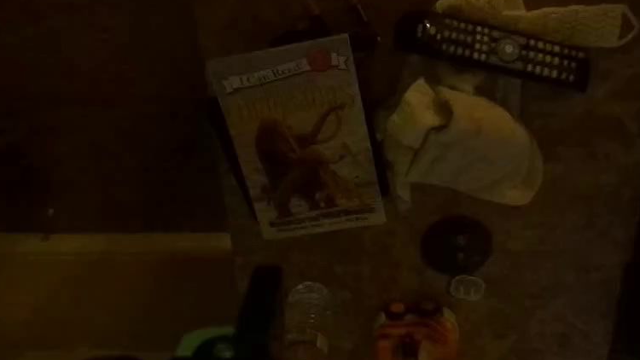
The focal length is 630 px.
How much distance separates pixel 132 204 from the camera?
4.828 feet

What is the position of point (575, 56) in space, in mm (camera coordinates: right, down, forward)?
(275, -132, 671)

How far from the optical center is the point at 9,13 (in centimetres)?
128.3

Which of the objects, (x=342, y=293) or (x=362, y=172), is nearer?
(x=362, y=172)

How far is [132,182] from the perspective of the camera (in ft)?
4.735

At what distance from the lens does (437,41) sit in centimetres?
64.7

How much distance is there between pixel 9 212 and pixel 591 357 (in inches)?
51.33

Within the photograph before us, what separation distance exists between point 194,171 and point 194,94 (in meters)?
0.183

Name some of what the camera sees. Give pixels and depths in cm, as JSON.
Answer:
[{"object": "table", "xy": [573, 235], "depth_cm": 79.7}]

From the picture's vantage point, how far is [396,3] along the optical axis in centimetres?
67.5

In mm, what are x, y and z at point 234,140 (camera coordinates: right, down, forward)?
(-96, -44, 708)

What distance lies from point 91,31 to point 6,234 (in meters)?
0.589

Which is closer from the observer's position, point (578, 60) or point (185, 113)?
point (578, 60)

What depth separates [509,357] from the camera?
91.1 centimetres

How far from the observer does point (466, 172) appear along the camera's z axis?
732 millimetres

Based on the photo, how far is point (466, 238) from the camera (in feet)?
2.609

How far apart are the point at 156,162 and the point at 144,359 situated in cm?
46.4

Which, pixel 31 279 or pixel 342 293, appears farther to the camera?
pixel 31 279
